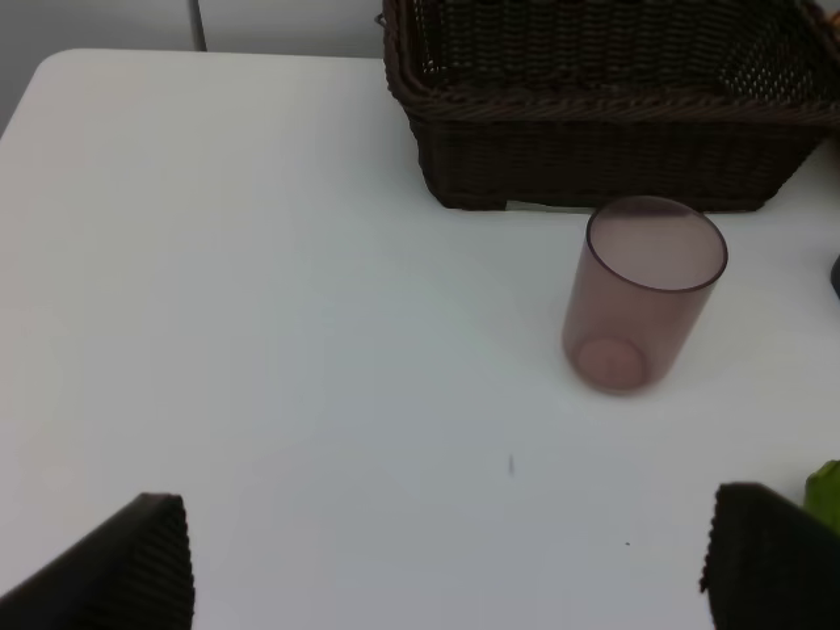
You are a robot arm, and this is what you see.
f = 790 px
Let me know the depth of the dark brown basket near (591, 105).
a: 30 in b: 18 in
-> b: 18 in
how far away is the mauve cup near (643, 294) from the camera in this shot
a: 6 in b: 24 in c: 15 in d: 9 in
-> c: 15 in
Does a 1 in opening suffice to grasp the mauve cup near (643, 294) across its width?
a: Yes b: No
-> b: No
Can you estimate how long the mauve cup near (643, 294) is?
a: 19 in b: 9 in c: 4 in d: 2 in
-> c: 4 in
